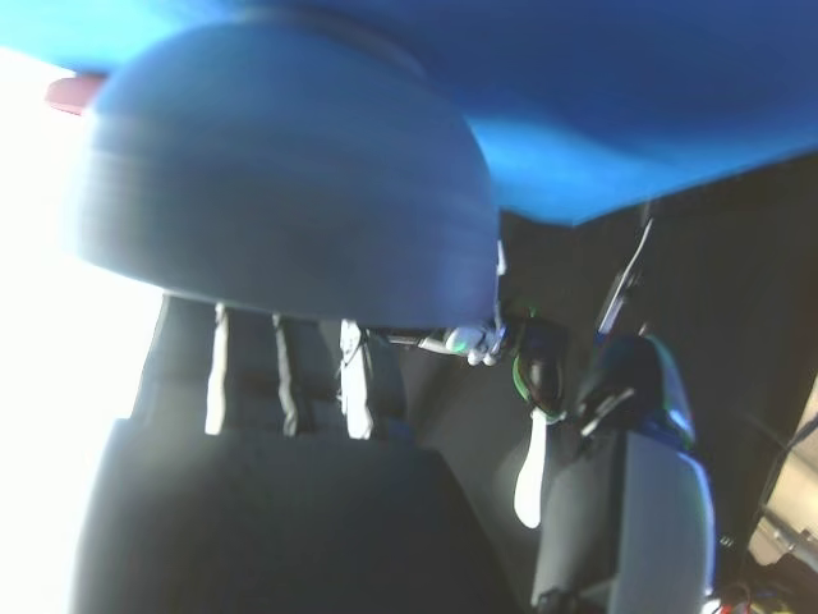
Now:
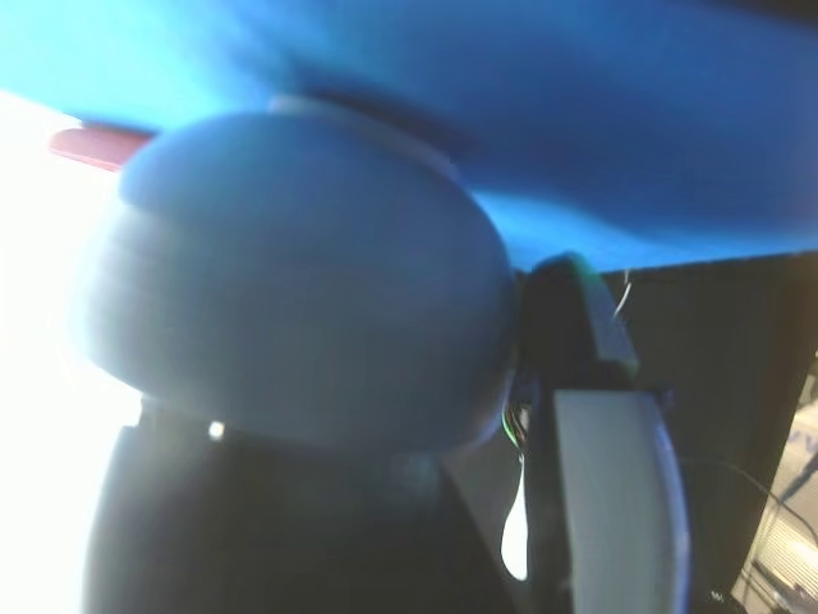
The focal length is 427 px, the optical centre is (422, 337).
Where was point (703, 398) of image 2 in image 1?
[723, 347]
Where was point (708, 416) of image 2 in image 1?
[727, 365]
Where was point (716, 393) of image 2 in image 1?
[737, 341]
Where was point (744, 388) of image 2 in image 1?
[767, 336]
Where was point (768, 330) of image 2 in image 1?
[796, 276]
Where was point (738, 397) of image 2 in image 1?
[760, 345]
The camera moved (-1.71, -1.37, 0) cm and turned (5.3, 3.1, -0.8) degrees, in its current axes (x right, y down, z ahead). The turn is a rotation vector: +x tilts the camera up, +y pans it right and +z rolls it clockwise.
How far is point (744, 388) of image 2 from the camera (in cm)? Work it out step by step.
In image 1: (767, 336)
Lens distortion: too large to triangulate
Estimated depth ≈ 65.0 cm
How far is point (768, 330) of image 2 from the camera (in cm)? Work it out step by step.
In image 1: (796, 276)
Lens distortion: too large to triangulate
Estimated depth ≈ 64.6 cm
